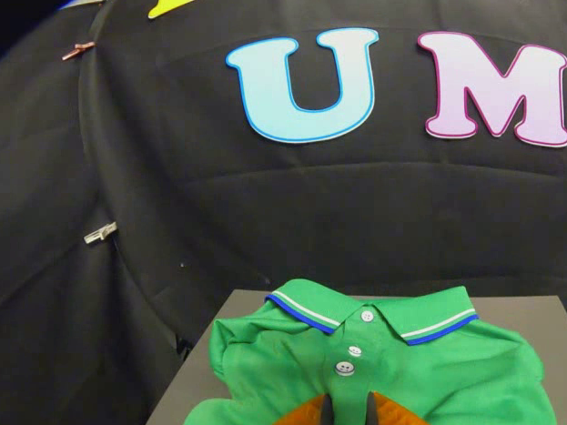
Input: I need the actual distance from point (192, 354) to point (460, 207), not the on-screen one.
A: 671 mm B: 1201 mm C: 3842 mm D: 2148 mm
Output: A: 671 mm
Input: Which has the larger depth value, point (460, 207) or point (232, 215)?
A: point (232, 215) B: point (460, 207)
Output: A: point (232, 215)
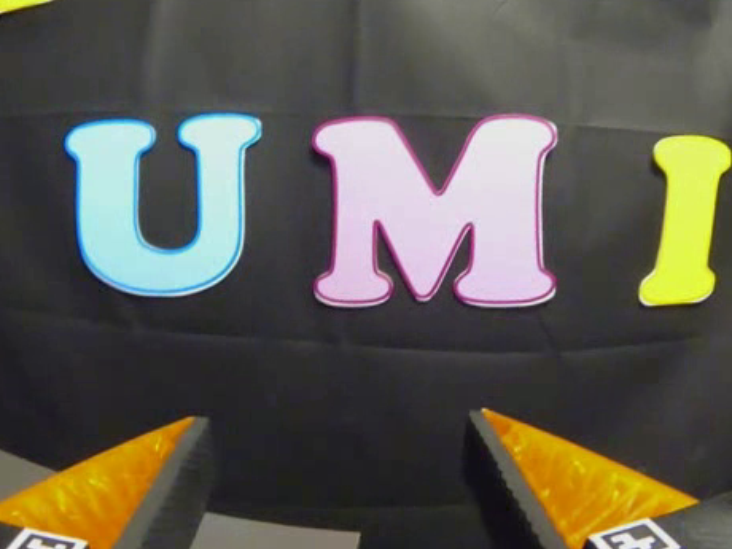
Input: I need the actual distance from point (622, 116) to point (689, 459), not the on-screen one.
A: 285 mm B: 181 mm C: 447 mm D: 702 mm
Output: D: 702 mm
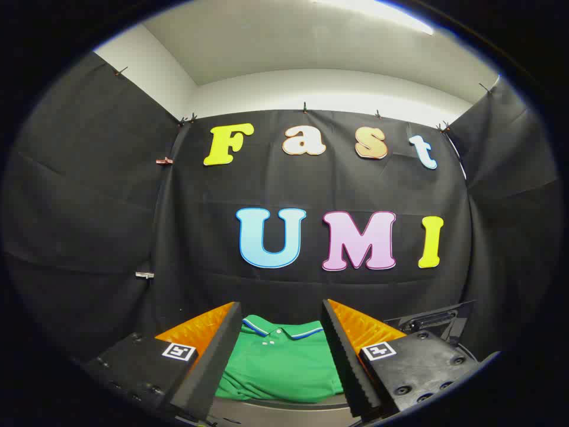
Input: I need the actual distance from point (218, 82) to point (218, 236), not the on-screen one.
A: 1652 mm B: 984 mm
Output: A: 1652 mm
